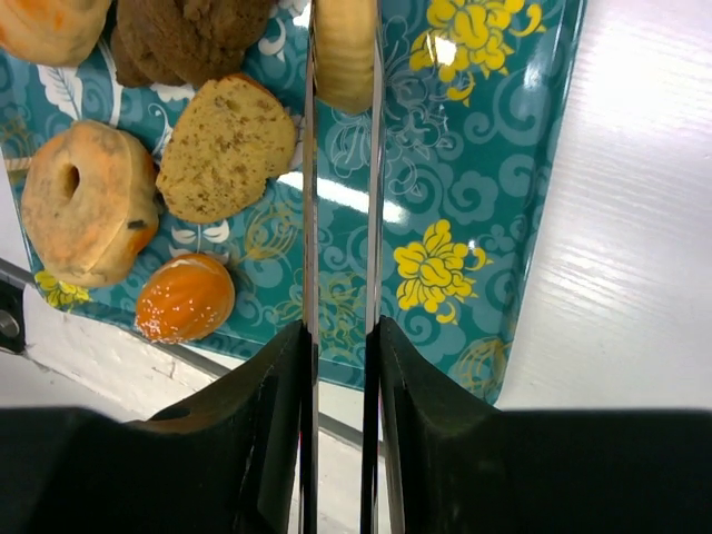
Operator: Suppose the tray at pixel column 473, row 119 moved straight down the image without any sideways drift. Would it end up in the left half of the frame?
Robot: no
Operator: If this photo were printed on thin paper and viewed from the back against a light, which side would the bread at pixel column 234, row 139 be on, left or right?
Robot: right
